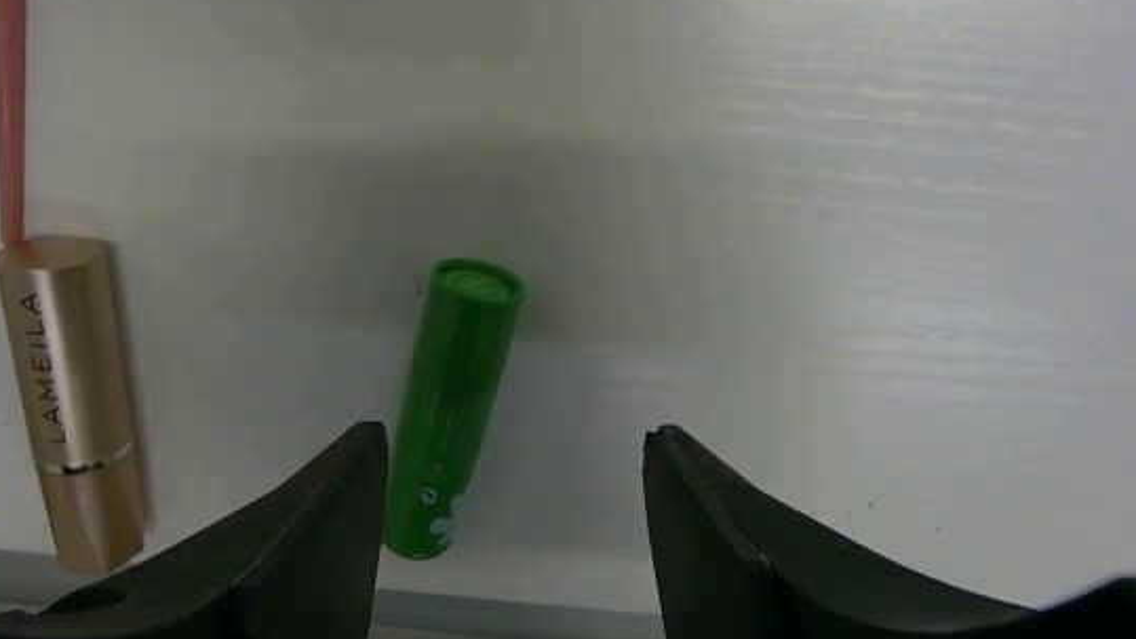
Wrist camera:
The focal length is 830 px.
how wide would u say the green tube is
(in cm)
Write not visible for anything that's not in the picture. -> 1.9
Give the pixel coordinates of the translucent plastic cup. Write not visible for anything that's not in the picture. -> not visible
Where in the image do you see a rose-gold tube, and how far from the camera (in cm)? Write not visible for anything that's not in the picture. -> (66,391), 17.9 centimeters
